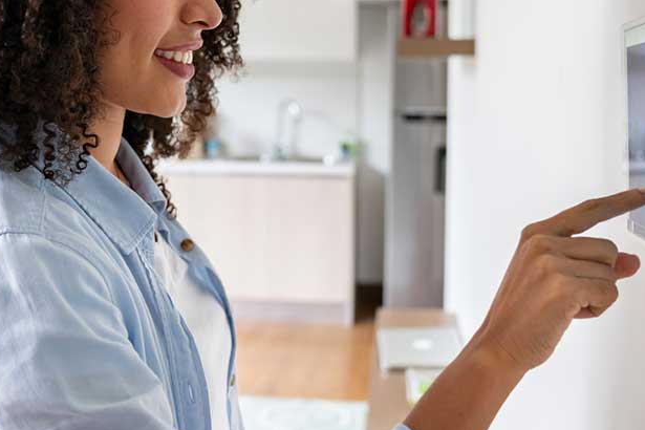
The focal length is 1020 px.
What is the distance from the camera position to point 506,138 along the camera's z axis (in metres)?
1.79

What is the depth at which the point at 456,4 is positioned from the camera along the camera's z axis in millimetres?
3192

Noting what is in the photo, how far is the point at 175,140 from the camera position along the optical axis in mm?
1395

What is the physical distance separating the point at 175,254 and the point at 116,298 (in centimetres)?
28

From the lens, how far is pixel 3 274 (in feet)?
2.43

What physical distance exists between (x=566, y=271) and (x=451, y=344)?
6.45ft

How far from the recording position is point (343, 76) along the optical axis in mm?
6345

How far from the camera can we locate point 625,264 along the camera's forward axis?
82cm

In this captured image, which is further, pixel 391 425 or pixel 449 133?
pixel 449 133

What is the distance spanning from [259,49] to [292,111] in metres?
0.54

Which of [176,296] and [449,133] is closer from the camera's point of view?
[176,296]

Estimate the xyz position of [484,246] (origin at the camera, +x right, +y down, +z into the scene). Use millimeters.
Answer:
(337, 65, 2206)

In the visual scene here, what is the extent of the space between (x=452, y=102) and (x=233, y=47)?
2.32 meters

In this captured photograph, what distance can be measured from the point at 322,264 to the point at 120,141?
4586mm

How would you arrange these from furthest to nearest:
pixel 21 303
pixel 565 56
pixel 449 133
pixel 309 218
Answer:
pixel 309 218, pixel 449 133, pixel 565 56, pixel 21 303

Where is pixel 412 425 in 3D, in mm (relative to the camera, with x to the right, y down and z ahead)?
(68, 160, 806)

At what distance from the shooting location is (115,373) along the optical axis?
716 millimetres

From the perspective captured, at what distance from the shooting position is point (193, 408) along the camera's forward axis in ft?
3.03

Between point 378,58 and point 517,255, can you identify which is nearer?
point 517,255

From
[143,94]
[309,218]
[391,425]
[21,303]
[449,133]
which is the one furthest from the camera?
[309,218]

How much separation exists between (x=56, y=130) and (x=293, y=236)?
15.8 ft

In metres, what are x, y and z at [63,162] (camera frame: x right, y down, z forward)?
(-0.23, -0.05, 0.88)

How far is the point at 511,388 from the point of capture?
2.70 feet
